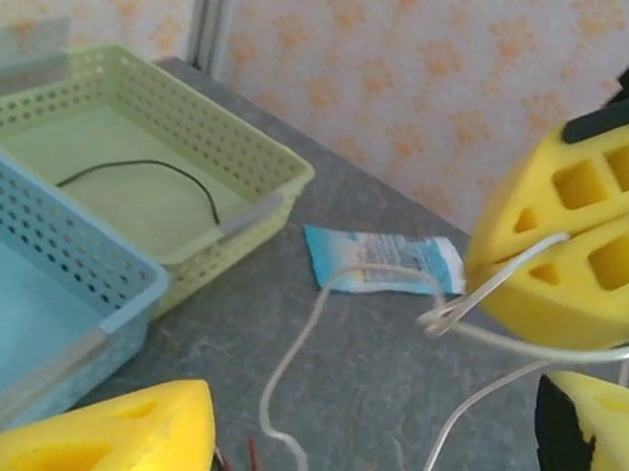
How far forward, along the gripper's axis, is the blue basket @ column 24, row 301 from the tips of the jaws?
29.3cm
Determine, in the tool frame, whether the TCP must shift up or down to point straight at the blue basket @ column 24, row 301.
down
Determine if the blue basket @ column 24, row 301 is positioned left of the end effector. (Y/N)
Y
